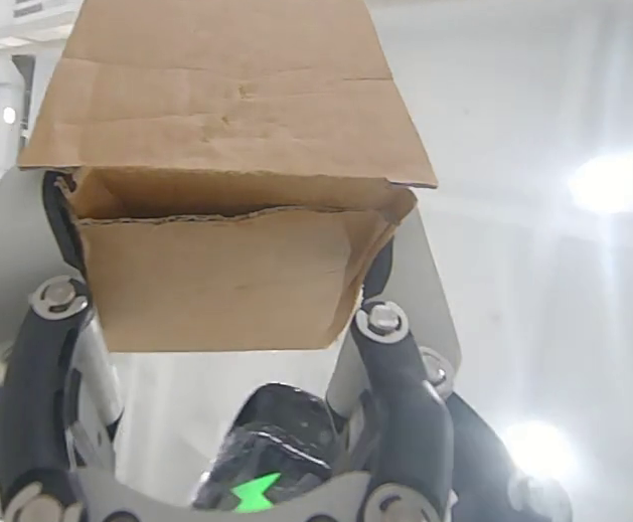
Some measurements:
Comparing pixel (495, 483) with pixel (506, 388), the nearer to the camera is pixel (495, 483).
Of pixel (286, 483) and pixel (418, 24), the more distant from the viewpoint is pixel (418, 24).
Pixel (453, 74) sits 516 cm from the camera.
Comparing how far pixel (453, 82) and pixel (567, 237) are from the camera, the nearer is pixel (567, 237).
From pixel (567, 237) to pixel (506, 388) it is 135 cm.
